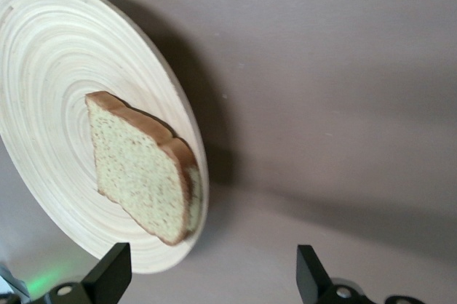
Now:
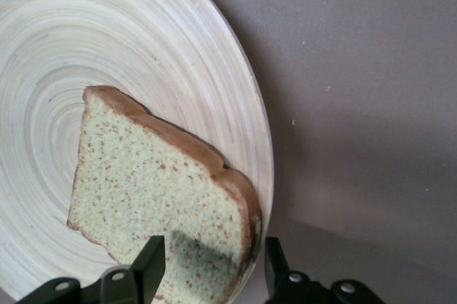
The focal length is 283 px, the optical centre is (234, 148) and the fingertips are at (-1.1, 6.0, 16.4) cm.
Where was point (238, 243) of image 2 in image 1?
[180, 188]
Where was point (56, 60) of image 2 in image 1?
[69, 78]
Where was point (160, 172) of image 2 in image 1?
[133, 146]
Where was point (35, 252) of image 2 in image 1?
[86, 214]
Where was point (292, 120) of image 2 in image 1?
[223, 94]
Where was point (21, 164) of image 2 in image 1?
[67, 154]
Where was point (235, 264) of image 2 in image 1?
[181, 202]
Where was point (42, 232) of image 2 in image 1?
[88, 200]
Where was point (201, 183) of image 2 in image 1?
[153, 150]
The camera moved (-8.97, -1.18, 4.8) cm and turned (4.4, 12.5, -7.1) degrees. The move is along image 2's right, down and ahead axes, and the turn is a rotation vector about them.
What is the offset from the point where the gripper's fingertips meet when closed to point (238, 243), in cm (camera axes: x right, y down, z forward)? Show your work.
Same point in image 1: (180, 188)
Lens distortion: small
Without the rotation = (180, 188) rotated by (-4.4, -12.5, 7.1) degrees = (104, 203)
Disparity in x = 104 - 238 = -134 px
Pixels from centre = 104 - 234 = -130 px
Depth = (focal length × move right - pixels from centre × move ahead) / disparity = (283 × (-8.97) - (-130) × 4.8) / (-134) = (-2538.51 - (-624)) / (-134) = -1914.51 / (-134) = 14.3 cm
Right of the camera = (x - centre x) × depth / focal length = (238 - 234) × 14.3 / 283 = 0.2 cm
Down from the camera = (y - centre y) × depth / focal length = (243 - 148) × 14.3 / 283 = 4.8 cm
From the fingertips = (right, down, depth) - fingertips = (0.2, 4.8, 14.3) - (-1.1, 6.0, 16.4) = (1.3, -1.2, -2.1) cm
Between the fingers? maybe
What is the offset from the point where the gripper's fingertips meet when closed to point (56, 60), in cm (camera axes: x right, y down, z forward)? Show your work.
Same point in image 1: (69, 78)
Lens distortion: small
Without the rotation = (69, 78) rotated by (-4.4, -12.5, 7.1) degrees = (-12, 64)
Disparity in x = -12 - 56 = -68 px
Pixels from centre = -12 - 234 = -246 px
Depth = (focal length × move right - pixels from centre × move ahead) / disparity = (283 × (-8.97) - (-246) × 4.8) / (-68) = (-2538.51 - (-1180.8)) / (-68) = -1357.71 / (-68) = 20.0 cm
Right of the camera ≈ -12.8 cm
Down from the camera ≈ -6.3 cm
From the fingertips = (right, down, depth) - fingertips = (-12.8, -6.3, 20.0) - (-1.1, 6.0, 16.4) = (-11.7, -12.3, 3.6) cm
Between the fingers? no
